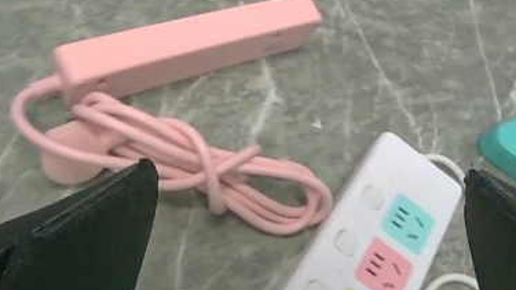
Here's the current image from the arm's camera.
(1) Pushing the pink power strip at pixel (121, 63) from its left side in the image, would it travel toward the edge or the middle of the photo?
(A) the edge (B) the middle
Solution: B
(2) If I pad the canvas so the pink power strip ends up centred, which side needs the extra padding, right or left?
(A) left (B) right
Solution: A
